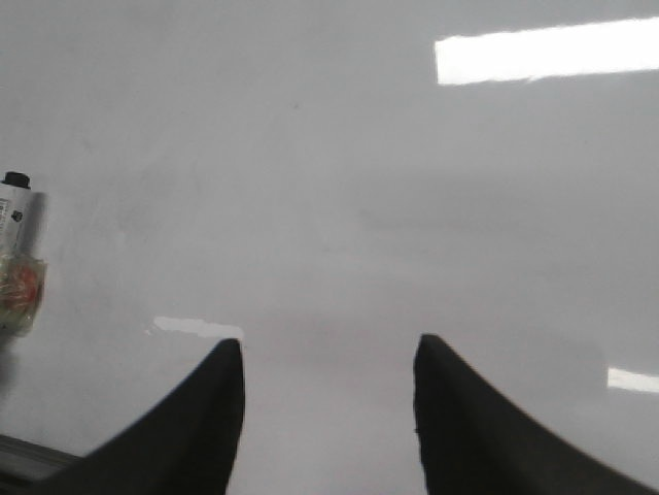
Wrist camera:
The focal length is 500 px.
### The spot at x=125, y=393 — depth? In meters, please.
0.29 metres.

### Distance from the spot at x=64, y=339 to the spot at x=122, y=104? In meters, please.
0.15 metres.

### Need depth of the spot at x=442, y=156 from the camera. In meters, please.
0.24 metres.

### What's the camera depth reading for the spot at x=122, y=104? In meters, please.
0.31 metres.

